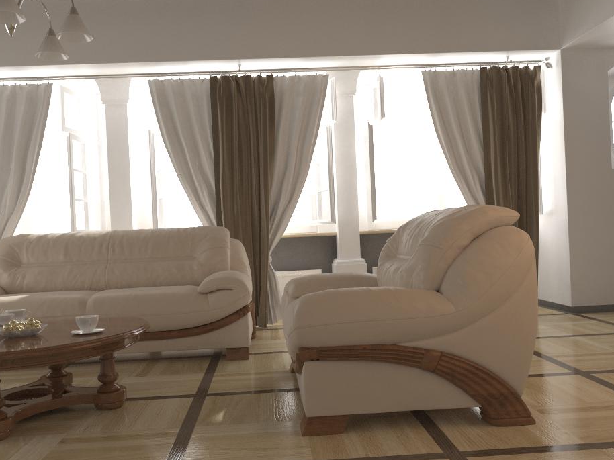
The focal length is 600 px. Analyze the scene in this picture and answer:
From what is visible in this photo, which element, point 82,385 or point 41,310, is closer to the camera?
point 82,385

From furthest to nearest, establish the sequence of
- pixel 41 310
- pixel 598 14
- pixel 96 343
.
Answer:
pixel 598 14
pixel 41 310
pixel 96 343

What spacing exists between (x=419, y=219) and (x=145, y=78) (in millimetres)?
3409

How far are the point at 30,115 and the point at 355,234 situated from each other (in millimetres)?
3079

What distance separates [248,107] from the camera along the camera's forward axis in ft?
17.0

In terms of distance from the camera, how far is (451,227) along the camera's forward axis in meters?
2.55

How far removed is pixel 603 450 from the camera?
2.09m

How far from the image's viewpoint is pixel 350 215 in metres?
5.64

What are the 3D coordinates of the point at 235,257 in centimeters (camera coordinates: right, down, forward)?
(-55, 21, 452)

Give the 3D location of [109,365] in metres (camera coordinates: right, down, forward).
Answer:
(-0.96, 0.66, 2.86)

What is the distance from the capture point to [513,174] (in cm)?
535

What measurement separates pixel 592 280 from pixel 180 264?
355 centimetres

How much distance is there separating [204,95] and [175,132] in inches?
16.4

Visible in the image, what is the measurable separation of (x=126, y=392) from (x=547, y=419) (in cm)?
193

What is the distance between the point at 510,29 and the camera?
5215mm

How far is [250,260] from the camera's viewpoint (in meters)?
5.17

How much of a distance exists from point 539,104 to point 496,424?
375cm

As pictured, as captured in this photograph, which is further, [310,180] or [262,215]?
[310,180]

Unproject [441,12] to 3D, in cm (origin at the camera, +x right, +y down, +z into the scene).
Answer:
(115, -187, 517)

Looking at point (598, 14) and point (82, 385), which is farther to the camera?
point (598, 14)

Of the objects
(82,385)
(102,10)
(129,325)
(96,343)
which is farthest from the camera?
(102,10)

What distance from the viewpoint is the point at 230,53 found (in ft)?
16.6

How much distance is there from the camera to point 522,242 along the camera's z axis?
8.06ft
